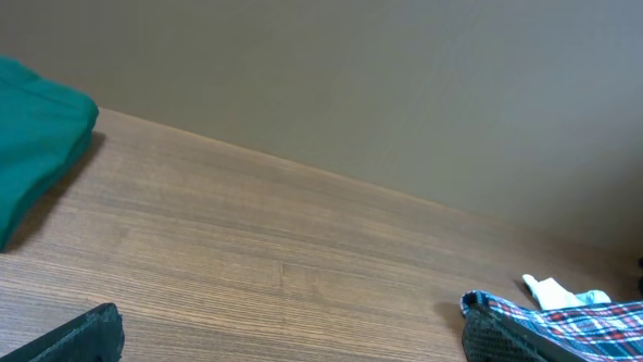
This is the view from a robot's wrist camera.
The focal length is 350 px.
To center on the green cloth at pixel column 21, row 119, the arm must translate left.
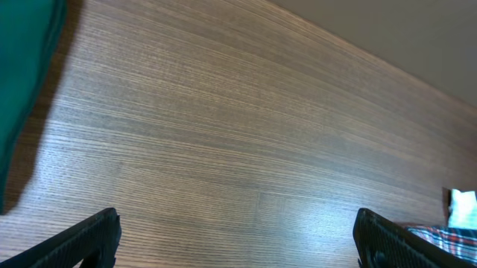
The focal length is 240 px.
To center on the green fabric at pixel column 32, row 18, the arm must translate left.
